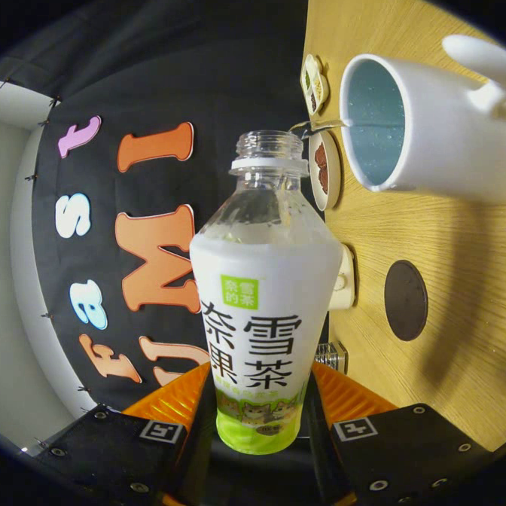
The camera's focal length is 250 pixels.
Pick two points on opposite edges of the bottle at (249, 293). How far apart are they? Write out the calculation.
True size ≈ 5.1 cm
Edge pixels: (200, 301), (336, 281)
Apparent size = √((336 − 200)² + (301 − 281)²) = 137 px
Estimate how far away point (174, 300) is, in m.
0.739
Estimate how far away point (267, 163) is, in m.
0.083
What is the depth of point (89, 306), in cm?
82.8
